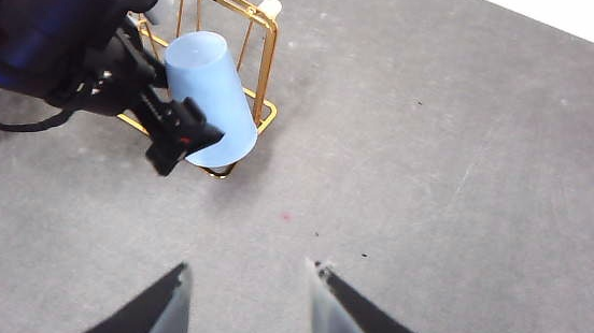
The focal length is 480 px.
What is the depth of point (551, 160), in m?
0.615
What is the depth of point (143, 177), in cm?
50.6
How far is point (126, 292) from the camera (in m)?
0.440
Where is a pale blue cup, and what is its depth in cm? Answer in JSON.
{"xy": [200, 67], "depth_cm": 38.5}
